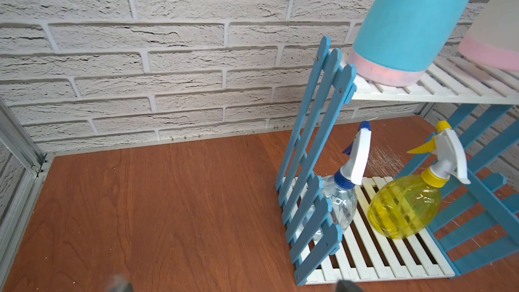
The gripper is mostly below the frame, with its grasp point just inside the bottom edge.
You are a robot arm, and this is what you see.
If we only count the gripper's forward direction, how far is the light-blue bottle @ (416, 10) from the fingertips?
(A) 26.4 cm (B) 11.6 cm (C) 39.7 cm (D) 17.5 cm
D
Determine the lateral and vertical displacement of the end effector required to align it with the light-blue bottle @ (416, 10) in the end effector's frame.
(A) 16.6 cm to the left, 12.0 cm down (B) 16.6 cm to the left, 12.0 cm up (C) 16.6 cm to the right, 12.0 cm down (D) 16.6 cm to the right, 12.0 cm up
D
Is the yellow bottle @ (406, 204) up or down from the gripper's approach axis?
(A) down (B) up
A
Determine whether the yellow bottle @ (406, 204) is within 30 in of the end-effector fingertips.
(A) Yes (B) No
A
